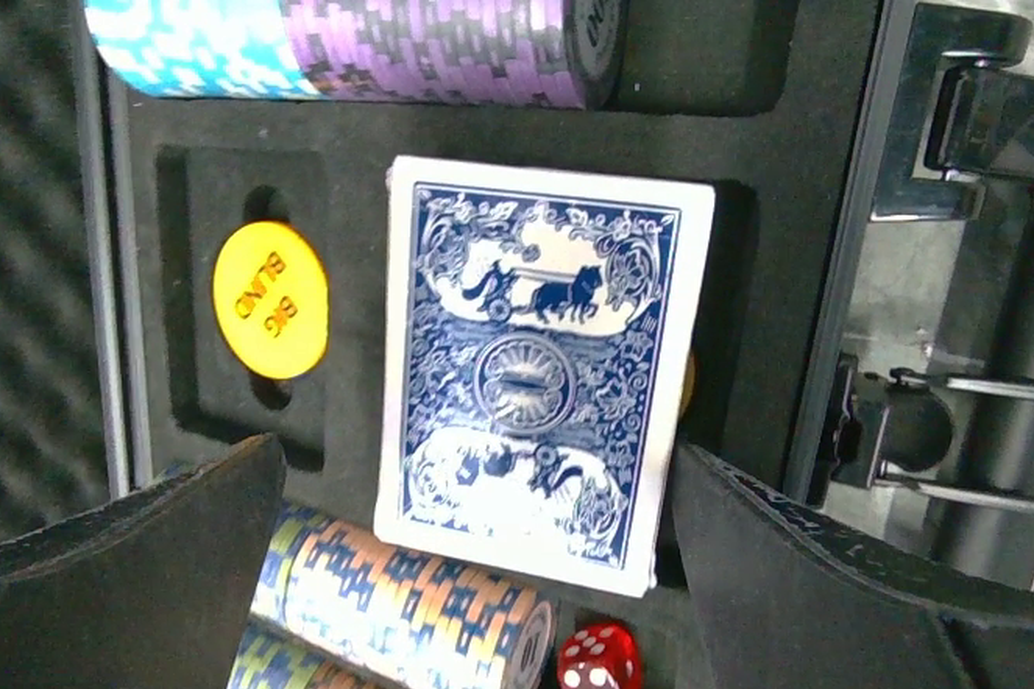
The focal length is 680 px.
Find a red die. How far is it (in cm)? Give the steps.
Location: (601, 667)
Opposite edges: (558, 685), (639, 658)
Apparent size = √((639 - 558)² + (685 - 658)²) = 85 px
Physical size ≈ 2.3 cm
Depth = focal length · physical size / apparent size = 680 · 2.3 / 85 = 18.4 cm
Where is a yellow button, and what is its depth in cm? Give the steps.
Location: (270, 300)
Opposite edges: (271, 222), (271, 378)
Apparent size = 378 - 222 = 156 px
Physical size ≈ 4.9 cm
Depth = focal length · physical size / apparent size = 680 · 4.9 / 156 = 21.4 cm
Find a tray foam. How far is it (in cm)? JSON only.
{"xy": [763, 155], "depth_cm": 12.7}
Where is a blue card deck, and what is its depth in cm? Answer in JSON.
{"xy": [537, 367], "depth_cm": 14.4}
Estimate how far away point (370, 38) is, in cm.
14.2
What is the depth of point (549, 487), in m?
0.150
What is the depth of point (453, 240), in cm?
14.2
